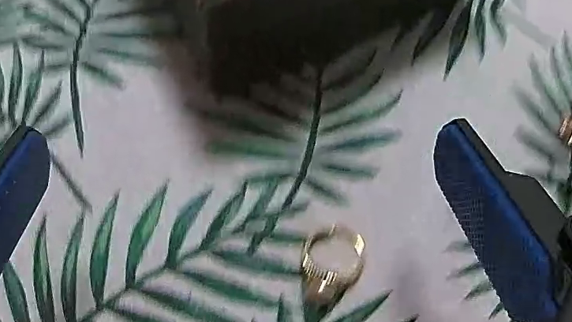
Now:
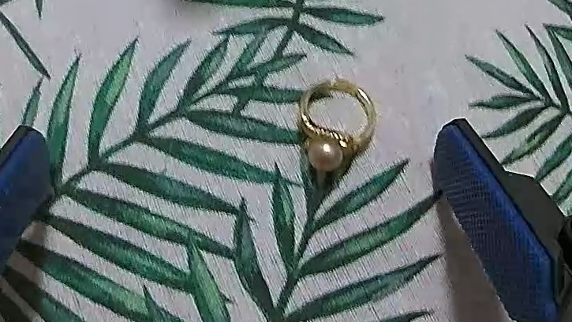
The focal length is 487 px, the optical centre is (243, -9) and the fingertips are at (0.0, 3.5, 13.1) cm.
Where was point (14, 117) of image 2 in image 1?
[61, 241]
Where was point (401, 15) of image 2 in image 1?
[393, 169]
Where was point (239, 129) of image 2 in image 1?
[252, 265]
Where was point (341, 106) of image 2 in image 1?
[337, 248]
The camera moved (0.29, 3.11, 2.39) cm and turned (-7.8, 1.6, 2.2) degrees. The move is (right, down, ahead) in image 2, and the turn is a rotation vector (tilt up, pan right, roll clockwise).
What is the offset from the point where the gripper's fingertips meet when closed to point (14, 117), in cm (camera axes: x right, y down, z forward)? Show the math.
Match in image 1: (61, 241)
Lens distortion: too large to triangulate
Depth ≈ 12.4 cm
Right of the camera ≈ -6.5 cm
Down from the camera ≈ 3.6 cm
From the fingertips = (right, down, depth) − fingertips = (-6.5, 3.6, 12.4) − (0.0, 3.5, 13.1) = (-6.5, 0.1, -0.7) cm
Is that point where the fingertips would close? no
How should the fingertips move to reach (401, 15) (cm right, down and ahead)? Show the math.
Match in image 1: (393, 169)
Lens distortion: too large to triangulate
Depth ≈ 14.1 cm
Right of the camera = (x − centre x) × depth ÷ focal length = (401 − 243) × 14.1 ÷ 487 = 4.6 cm
Down from the camera = (y − centre y) × depth ÷ focal length = (15 − (-9)) × 14.1 ÷ 487 = 0.7 cm
From the fingertips = (right, down, depth) − fingertips = (4.6, 0.7, 14.1) − (0.0, 3.5, 13.1) = (4.6, -2.8, 1.0) cm
Is that point where the fingertips would close? no
